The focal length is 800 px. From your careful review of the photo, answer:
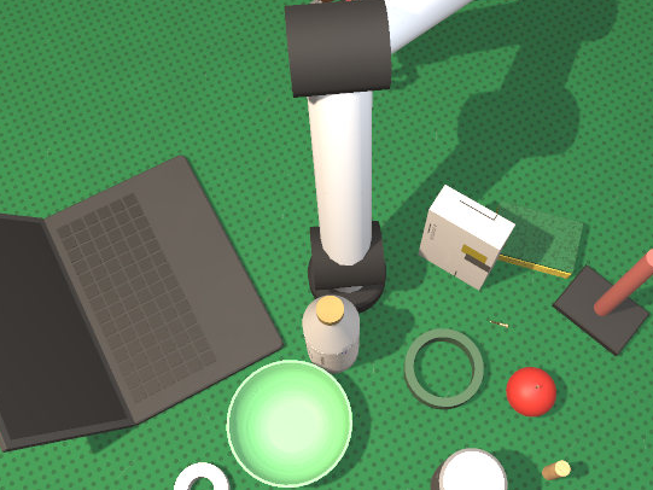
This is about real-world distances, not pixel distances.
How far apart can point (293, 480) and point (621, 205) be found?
569 millimetres

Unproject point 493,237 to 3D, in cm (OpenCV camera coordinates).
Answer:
(19.0, -0.9, 90.6)

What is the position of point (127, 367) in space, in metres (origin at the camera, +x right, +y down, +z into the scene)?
(-0.249, 0.153, 1.012)

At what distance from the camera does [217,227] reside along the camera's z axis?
1.075m

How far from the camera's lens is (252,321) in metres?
1.029

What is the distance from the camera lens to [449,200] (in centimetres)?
92.3

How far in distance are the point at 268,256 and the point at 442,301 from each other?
0.238m

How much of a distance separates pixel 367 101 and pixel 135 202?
18.74 inches

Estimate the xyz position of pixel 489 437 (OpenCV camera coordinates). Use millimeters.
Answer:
(201, 237, 982)

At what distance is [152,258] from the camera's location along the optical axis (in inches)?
41.78

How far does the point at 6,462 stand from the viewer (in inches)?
38.90

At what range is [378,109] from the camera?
3.757 ft

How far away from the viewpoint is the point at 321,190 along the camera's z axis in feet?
2.721

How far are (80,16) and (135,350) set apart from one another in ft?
1.738

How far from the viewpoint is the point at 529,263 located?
40.91 inches

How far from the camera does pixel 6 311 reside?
0.933 meters
